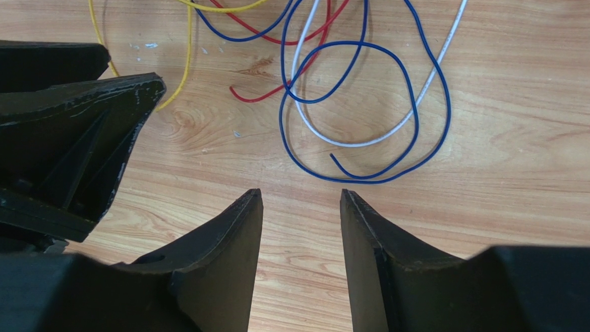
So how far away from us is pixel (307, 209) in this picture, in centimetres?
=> About 21.6 centimeters.
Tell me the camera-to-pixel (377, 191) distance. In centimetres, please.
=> Around 20.1 centimeters.
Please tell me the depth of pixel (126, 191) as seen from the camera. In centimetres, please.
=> Pixel (126, 191) sits about 24.9 centimeters away.
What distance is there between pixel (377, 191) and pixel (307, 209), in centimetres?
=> Around 4.8 centimeters.
